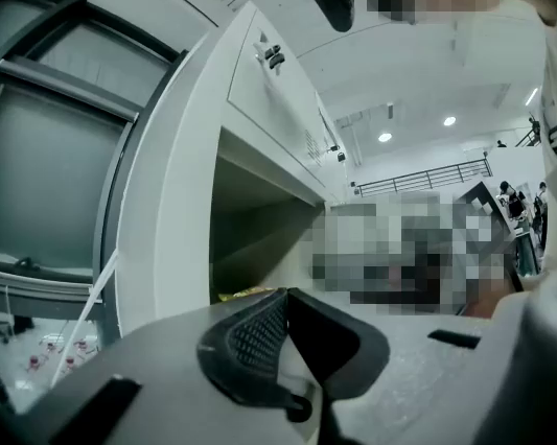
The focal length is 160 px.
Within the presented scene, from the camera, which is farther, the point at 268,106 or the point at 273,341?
the point at 268,106

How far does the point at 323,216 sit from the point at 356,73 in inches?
74.09

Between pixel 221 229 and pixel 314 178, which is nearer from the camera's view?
pixel 314 178

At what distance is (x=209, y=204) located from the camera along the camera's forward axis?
0.095 m

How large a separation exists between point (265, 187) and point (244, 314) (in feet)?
0.848

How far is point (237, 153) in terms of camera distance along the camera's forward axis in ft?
0.452

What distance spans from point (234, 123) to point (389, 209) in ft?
0.980

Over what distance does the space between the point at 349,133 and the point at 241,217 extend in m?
5.430

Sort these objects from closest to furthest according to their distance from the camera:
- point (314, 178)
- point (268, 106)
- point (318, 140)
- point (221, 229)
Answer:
1. point (268, 106)
2. point (314, 178)
3. point (318, 140)
4. point (221, 229)

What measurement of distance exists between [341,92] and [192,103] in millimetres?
1990

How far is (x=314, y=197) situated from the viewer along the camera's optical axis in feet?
0.911

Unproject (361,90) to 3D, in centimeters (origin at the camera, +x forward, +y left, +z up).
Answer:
(122.4, -87.5, 139.6)

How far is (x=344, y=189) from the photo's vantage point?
20.18 inches

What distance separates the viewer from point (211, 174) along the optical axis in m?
0.098

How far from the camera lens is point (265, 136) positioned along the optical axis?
0.157 metres

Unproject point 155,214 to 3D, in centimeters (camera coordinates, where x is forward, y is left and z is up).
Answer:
(7.1, 6.5, 0.3)

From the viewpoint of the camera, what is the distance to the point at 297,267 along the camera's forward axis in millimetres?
344

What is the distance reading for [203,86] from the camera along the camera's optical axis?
91 mm

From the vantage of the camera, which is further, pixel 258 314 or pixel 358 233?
pixel 358 233

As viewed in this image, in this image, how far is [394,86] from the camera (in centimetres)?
102.9

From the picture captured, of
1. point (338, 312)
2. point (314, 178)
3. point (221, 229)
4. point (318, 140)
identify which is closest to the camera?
point (338, 312)

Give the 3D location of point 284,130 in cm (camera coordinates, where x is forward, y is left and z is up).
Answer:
(19.7, -0.8, 12.8)

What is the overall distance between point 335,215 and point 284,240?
0.436ft
